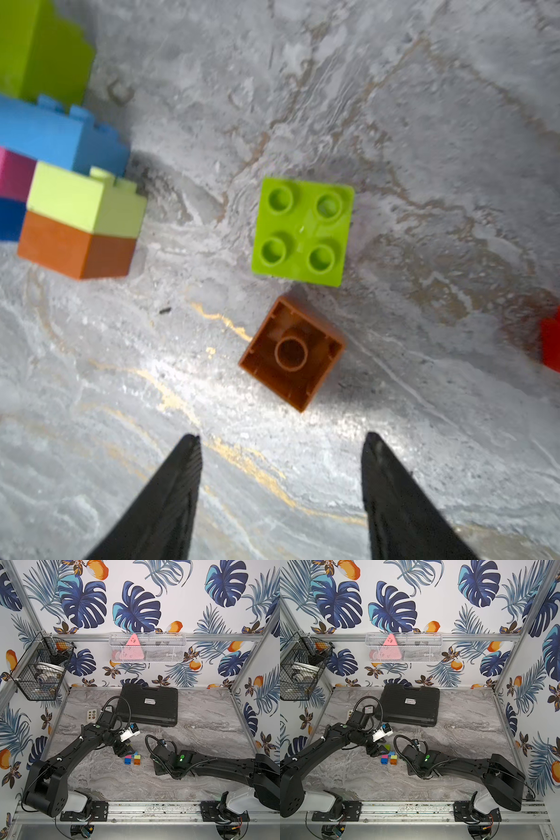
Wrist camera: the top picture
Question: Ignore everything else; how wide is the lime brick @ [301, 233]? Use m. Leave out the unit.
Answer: 0.031

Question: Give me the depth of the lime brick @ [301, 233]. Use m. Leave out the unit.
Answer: 0.105

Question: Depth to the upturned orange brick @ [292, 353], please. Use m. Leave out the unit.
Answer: 0.129

